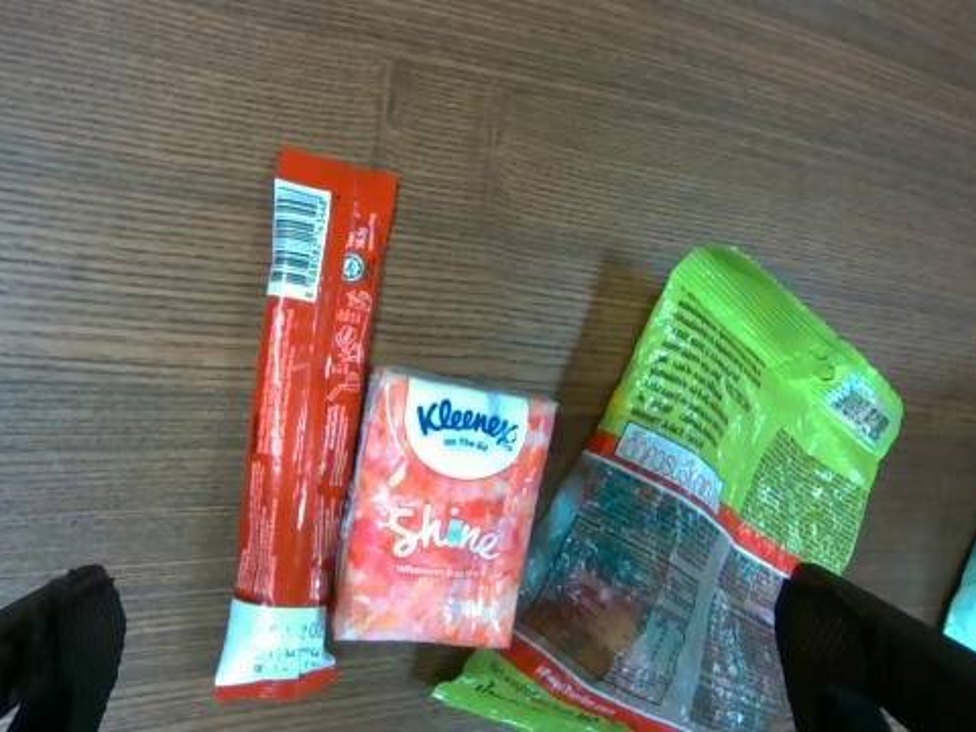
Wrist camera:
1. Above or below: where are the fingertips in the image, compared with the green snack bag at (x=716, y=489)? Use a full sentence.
In the image, the fingertips are below the green snack bag at (x=716, y=489).
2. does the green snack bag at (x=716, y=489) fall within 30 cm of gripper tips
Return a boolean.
True
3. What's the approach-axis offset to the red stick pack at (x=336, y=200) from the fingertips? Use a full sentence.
The approach depth from the fingertips to the red stick pack at (x=336, y=200) is about 0.12 m.
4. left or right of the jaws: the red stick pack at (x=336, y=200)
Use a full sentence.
Measured against the claw, the red stick pack at (x=336, y=200) lies left.
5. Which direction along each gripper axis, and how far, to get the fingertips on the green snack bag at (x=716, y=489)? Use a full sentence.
In the end effector's own frame, reaching the green snack bag at (x=716, y=489) takes a move of 0.09 m right, 0.06 m down and 0.11 m forward.
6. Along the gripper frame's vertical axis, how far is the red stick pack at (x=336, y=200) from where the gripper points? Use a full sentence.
The up/down move of the end effector in its own frame that lines it up with the red stick pack at (x=336, y=200) is 0.03 m up.
